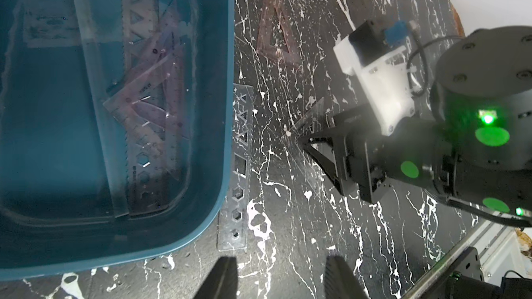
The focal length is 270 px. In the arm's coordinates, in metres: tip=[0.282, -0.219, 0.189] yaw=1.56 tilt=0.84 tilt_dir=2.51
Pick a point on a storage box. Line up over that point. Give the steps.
Storage box: pixel (175, 234)
Spot straight below the gripper: (191, 220)
Error right in the image ≈ -0.010 m
Error up in the image ≈ -0.008 m
Image right, in the arm's axes = (cos(yaw), sin(yaw)) = (cos(1.56), sin(1.56)) = (0.011, 1.000)
Image up, in the arm's axes = (-sin(yaw), cos(yaw)) = (-1.000, 0.011)
Move = error right × image right + error up × image up = -0.010 × (0.011, 1.000) + (-0.008) × (-1.000, 0.011) = (0.008, -0.010) m
Goal = tip + move = (0.282, -0.219) + (0.008, -0.010) = (0.290, -0.229) m
Distance to move = √(0.008² + (-0.010)²) = 0.013 m
Already lined up (within 0.02 m)? 0.013 < 0.02, so yes
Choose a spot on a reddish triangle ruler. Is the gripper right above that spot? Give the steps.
Reddish triangle ruler: pixel (274, 23)
Spot straight below the gripper: (191, 220)
Error right in the image ≈ 0.102 m
Error up in the image ≈ 0.204 m
Image right, in the arm's axes = (cos(yaw), sin(yaw)) = (cos(1.56), sin(1.56)) = (0.011, 1.000)
Image up, in the arm's axes = (-sin(yaw), cos(yaw)) = (-1.000, 0.011)
Move = error right × image right + error up × image up = 0.102 × (0.011, 1.000) + 0.204 × (-1.000, 0.011) = (-0.203, 0.104) m
Goal = tip + move = (0.282, -0.219) + (-0.203, 0.104) = (0.079, -0.115) m
Distance to move = √((-0.203)² + 0.104²) = 0.228 m
Lined up (within 0.02 m)? 0.228 ≥ 0.02, so no
